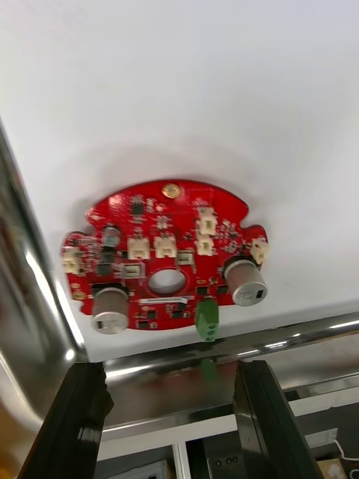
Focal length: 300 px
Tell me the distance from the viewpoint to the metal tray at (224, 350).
approximately 0.170 m
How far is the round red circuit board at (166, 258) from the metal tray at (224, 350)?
approximately 0.076 m
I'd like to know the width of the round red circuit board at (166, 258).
approximately 0.091 m
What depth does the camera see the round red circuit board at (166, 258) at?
approximately 0.132 m
